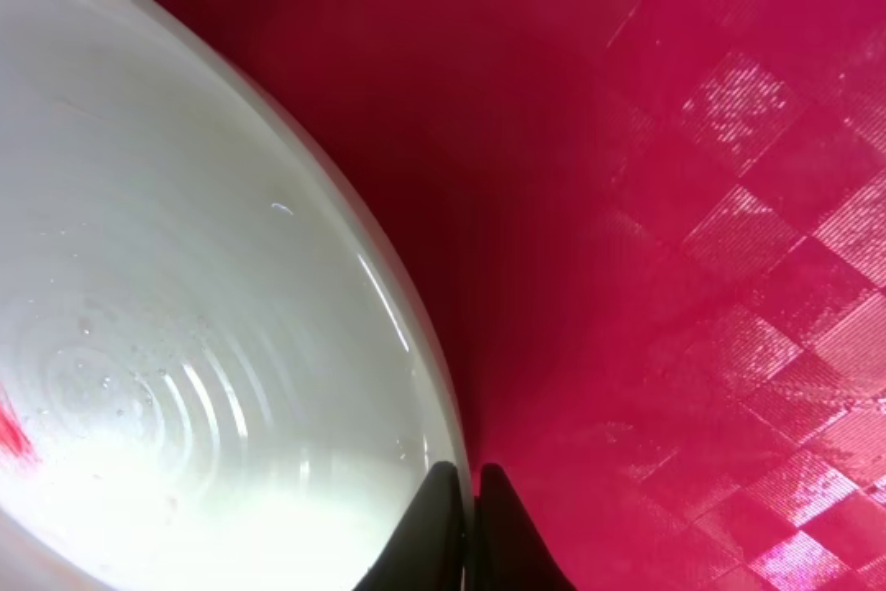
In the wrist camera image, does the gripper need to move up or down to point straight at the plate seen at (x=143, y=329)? up
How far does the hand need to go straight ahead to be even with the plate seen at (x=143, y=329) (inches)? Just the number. 0.9
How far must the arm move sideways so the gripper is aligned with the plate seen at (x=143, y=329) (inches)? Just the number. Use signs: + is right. -2.6
